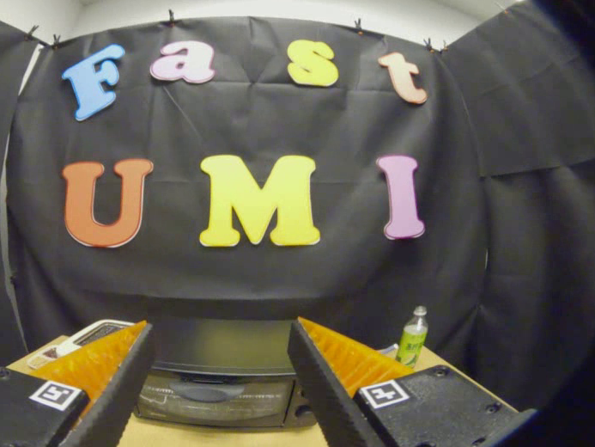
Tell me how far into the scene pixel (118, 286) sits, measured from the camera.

65.1 cm

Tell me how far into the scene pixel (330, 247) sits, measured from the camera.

82.9 cm

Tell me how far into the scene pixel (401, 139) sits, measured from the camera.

93.1 cm

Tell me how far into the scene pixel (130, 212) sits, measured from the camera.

68.6 cm

